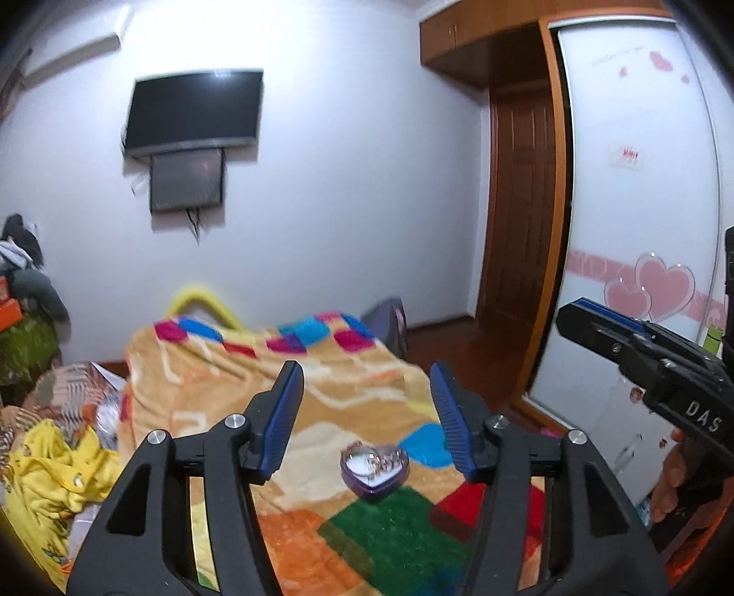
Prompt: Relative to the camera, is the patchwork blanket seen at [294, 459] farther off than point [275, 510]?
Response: Yep.

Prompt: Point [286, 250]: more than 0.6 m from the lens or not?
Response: Yep.

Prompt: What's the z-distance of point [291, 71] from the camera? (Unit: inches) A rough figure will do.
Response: Around 46 in.

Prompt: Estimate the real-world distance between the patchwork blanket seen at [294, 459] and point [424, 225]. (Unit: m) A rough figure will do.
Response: Around 1.75 m.

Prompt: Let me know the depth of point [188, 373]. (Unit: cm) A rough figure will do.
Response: Around 58 cm.

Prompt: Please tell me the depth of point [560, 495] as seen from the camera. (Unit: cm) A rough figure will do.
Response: Around 5 cm.

